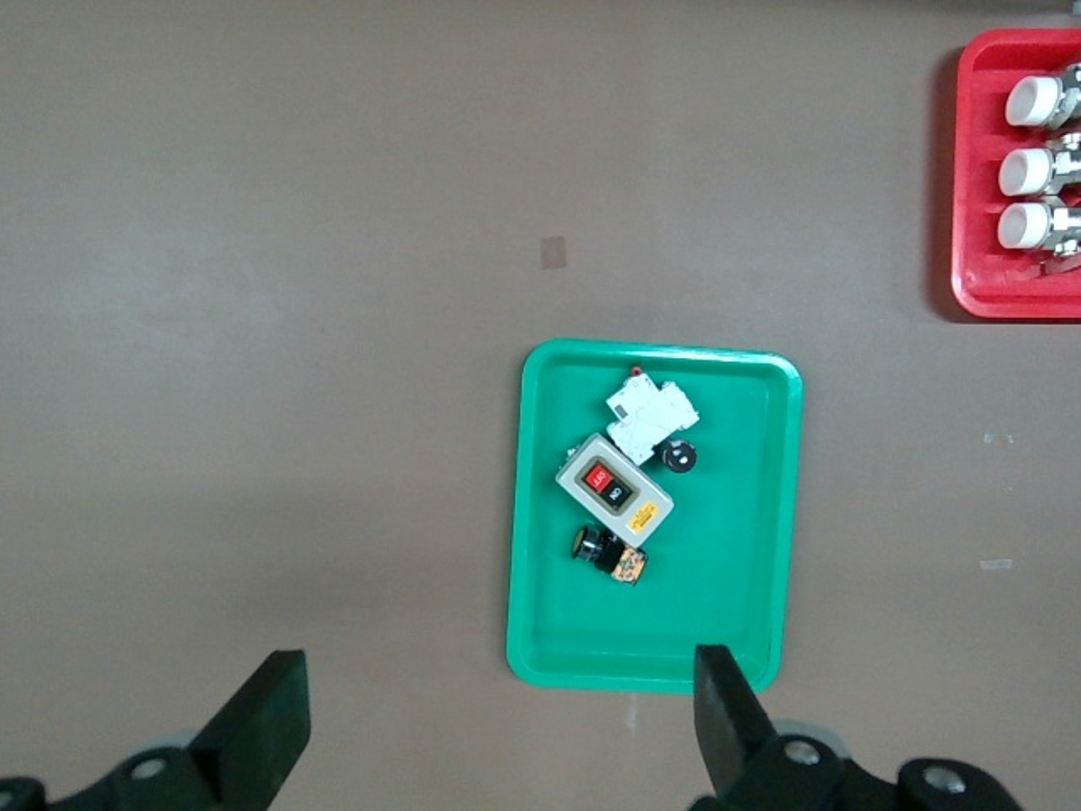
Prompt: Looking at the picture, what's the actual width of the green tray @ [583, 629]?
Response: About 26.5 cm

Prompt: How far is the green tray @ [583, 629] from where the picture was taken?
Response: About 64.7 cm

